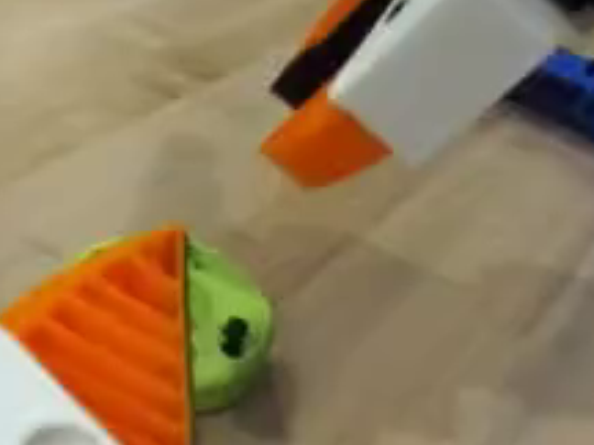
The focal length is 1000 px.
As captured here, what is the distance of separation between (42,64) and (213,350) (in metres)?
0.24

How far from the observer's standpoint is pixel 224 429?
0.37 metres

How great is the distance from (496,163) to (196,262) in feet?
0.76

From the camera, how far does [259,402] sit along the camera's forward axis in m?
0.38

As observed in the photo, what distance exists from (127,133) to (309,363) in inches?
6.66

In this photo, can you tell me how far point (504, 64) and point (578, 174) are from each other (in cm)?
32.6

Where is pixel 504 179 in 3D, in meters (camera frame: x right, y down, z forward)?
(0.111, -0.023, 0.560)

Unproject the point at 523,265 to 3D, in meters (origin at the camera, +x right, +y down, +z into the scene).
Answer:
(0.108, 0.020, 0.501)

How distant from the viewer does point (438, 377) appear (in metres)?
0.42

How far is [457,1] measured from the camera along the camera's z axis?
0.878 feet

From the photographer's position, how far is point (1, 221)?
428 mm

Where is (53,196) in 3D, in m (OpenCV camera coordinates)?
(-0.112, -0.012, 0.450)

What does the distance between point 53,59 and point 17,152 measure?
3.87 inches

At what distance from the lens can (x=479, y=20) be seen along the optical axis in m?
0.27

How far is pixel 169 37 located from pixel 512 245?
0.782ft

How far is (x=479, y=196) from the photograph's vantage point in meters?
0.54

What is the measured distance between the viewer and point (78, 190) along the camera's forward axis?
1.503 feet

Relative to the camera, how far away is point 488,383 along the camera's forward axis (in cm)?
42.6
